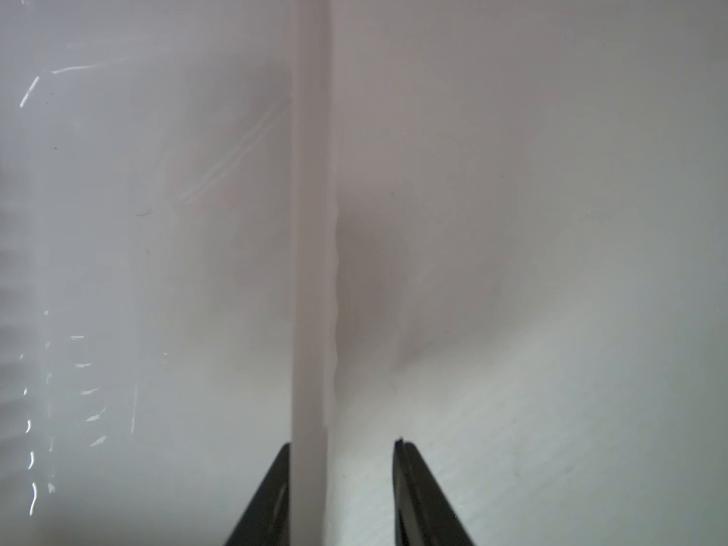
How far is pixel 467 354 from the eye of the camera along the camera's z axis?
0.390 feet

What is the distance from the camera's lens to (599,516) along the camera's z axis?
116mm

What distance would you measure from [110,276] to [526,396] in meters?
0.167

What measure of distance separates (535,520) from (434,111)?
5.47 inches

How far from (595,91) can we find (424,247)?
0.230 feet

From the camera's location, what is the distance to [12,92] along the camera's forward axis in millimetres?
126

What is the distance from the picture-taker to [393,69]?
115mm

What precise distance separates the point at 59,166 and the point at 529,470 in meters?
0.214

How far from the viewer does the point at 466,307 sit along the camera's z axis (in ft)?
0.386

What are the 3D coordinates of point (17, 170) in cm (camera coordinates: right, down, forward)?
(-14.6, -4.0, 12.8)

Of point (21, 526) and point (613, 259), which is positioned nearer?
point (613, 259)

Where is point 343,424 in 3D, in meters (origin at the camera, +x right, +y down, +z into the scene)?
(-0.008, 0.055, 0.125)

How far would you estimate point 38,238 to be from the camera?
0.131 m

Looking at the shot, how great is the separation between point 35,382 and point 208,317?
0.084 metres

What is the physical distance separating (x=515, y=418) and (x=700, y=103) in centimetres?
10.9

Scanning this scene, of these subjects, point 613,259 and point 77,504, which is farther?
point 77,504

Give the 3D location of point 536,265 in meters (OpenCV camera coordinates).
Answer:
(0.058, -0.002, 0.114)

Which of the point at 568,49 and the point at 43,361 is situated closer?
the point at 568,49

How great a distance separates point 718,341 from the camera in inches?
4.25

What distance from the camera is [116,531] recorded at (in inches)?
5.30

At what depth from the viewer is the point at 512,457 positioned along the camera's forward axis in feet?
0.390
